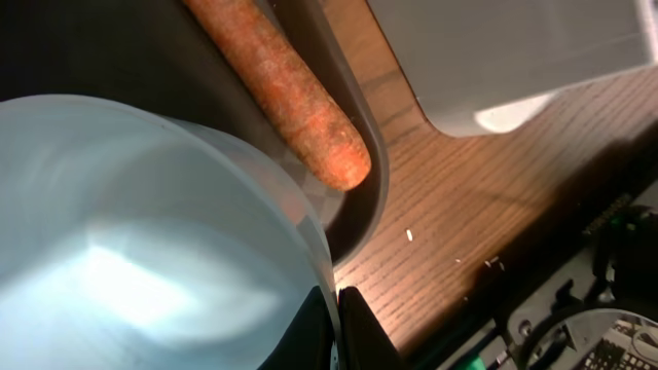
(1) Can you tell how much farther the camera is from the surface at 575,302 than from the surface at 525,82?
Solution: 8.4 cm
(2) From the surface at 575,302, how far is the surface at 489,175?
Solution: 9.4 cm
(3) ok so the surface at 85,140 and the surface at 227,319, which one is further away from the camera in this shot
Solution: The surface at 227,319
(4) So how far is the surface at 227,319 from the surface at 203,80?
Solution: 9.5 cm
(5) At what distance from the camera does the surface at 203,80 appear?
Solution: 13.7 cm
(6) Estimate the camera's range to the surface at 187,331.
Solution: 12.3 cm
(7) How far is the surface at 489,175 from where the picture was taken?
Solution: 20.1 cm
